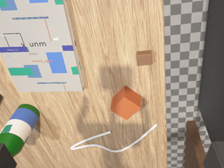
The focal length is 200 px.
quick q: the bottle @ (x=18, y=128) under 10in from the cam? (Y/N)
N
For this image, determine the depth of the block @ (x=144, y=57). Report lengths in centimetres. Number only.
35.9
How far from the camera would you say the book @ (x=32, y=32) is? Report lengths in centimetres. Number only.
35.1
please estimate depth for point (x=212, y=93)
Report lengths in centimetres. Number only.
100.1
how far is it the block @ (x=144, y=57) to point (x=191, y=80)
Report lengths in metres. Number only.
0.981
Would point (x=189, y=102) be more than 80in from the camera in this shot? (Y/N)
N
